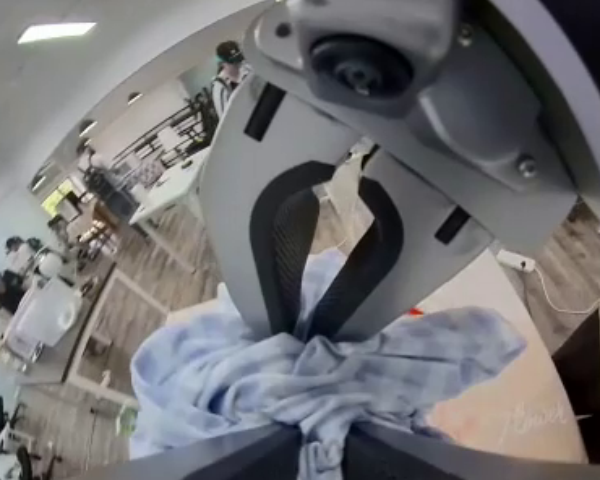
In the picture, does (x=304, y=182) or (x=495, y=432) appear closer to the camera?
(x=304, y=182)

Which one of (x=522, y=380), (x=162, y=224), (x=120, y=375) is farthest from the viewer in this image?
(x=162, y=224)

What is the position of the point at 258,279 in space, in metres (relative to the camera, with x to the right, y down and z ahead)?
(-0.017, 0.016, 0.098)

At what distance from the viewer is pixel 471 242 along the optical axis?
0.243ft

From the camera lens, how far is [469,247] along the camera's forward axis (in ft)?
0.245

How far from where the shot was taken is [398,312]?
0.088 meters

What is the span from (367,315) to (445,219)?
0.046 m

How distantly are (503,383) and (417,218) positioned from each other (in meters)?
0.476

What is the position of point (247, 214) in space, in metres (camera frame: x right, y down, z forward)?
(-0.019, -0.009, 0.091)

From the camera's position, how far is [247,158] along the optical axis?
0.279 feet

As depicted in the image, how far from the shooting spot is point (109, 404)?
144.3cm

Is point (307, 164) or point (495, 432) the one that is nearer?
point (307, 164)

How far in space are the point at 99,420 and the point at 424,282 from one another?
2577 millimetres

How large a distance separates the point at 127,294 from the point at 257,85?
3.015 meters

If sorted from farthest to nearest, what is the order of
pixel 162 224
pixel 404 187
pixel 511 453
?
pixel 162 224 → pixel 511 453 → pixel 404 187

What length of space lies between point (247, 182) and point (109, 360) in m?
2.634

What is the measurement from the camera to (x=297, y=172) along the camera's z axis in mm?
85

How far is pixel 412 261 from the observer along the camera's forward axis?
81 mm

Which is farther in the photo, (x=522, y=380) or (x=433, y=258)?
(x=522, y=380)

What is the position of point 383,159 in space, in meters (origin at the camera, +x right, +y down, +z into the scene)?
(0.026, -0.026, 0.077)

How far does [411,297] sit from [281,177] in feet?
0.210

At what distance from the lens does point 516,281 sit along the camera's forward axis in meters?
1.138

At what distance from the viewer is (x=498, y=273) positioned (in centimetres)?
46.4
